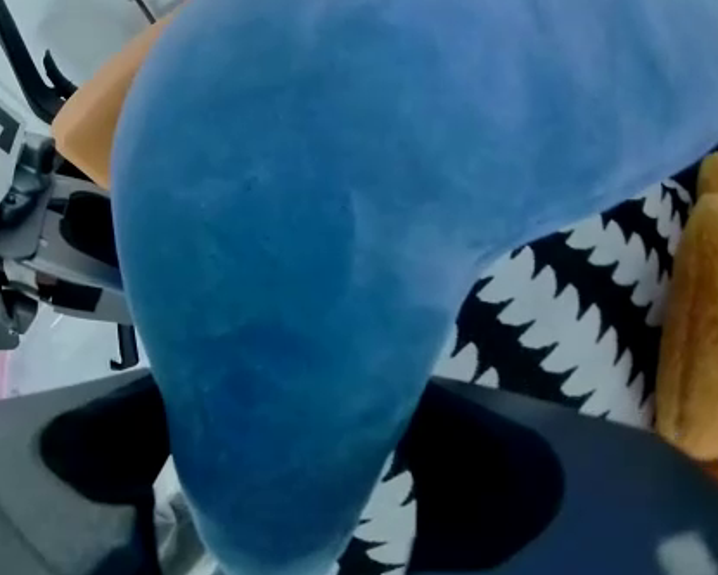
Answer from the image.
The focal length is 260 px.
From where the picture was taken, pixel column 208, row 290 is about 49 millimeters away.
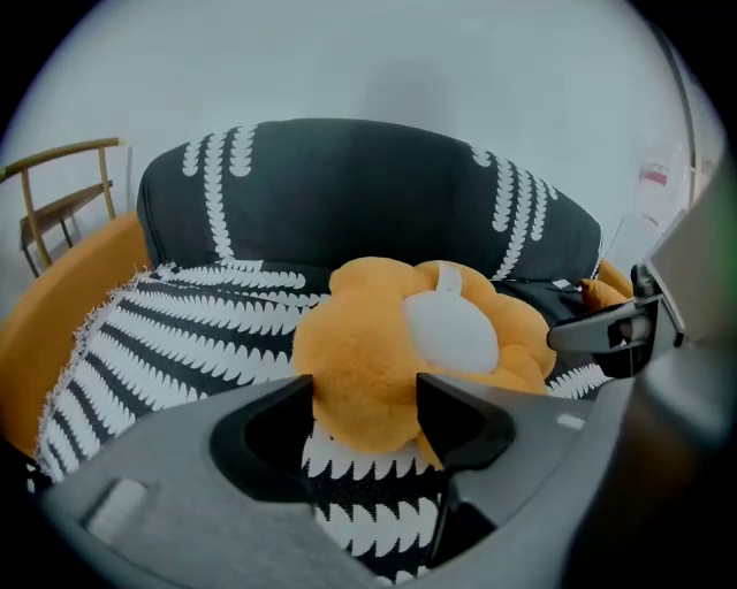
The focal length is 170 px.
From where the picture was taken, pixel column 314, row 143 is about 230 millimeters away.
